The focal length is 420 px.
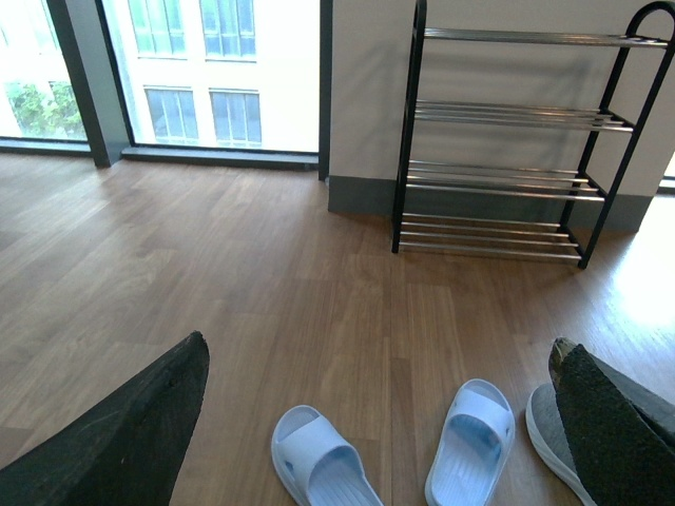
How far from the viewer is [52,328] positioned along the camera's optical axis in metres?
0.85

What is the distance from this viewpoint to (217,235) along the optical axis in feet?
3.85

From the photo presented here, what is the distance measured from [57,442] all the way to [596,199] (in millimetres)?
1304

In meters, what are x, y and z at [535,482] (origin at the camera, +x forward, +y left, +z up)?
(0.603, -0.286, -0.324)

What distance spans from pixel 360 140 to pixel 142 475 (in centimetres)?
117.4

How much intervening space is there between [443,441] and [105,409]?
2.063 ft

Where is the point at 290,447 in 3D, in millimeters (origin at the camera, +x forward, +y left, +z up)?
(585, 65, -264)

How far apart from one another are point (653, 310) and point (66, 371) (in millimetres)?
1190

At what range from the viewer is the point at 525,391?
0.73 meters

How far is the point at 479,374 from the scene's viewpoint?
29.98 inches

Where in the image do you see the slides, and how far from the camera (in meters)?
[319, 464], 0.575 meters

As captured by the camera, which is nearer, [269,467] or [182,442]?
[182,442]

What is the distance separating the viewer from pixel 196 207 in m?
1.33

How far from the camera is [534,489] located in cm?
59.5

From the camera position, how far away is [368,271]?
40.54 inches

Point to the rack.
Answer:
[506,138]

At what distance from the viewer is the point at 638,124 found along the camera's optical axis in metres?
0.88

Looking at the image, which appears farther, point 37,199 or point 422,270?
point 37,199
